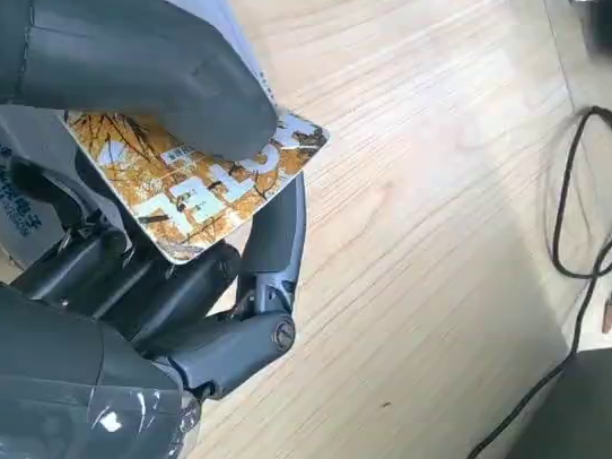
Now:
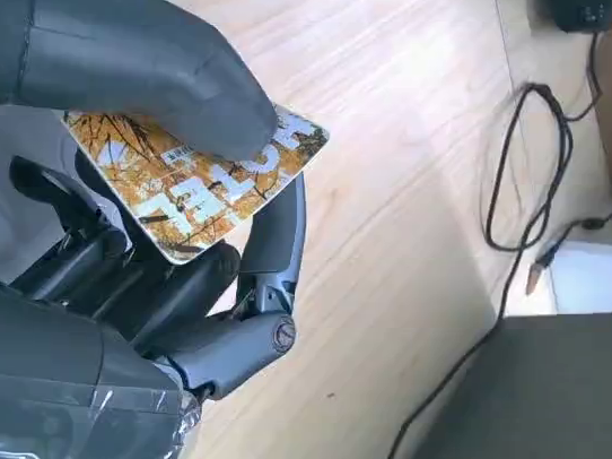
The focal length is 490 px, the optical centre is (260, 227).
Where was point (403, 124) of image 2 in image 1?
[459, 128]
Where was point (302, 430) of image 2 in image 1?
[353, 439]
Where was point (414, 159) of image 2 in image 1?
[472, 165]
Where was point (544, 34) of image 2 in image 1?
[604, 62]
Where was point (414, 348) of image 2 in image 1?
[478, 369]
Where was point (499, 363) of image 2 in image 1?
[576, 395]
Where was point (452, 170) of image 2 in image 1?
[512, 182]
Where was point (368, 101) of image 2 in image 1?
[423, 99]
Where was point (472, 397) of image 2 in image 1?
[547, 431]
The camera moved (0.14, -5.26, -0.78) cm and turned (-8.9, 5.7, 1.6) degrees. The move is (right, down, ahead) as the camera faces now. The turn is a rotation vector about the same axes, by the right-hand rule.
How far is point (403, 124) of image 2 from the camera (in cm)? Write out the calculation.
Same point in image 1: (459, 128)
Lens distortion: small
Without the rotation = (459, 128) rotated by (8.9, -5.7, -1.6) degrees = (408, 46)
Parallax in y = 46 - 124 = -78 px
Pixels from centre = 46 - 227 = -181 px
Depth = (focal length × move down - pixels from centre × move ahead) / parallax = (490 × (-5.26) - (-181) × (-0.78)) / (-78) = (-2577.4 - 141.18) / (-78) = -2718.58 / (-78) = 34.9 cm
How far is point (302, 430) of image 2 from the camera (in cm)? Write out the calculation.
Same point in image 1: (353, 439)
Lens distortion: small
Without the rotation = (353, 439) rotated by (8.9, -5.7, -1.6) degrees = (304, 350)
Parallax in y = 350 - 430 = -80 px
Pixels from centre = 350 - 227 = 123 px
Depth = (focal length × move down - pixels from centre × move ahead) / parallax = (490 × (-5.26) - 123 × (-0.78)) / (-80) = (-2577.4 - (-95.94)) / (-80) = -2481.46 / (-80) = 31.0 cm
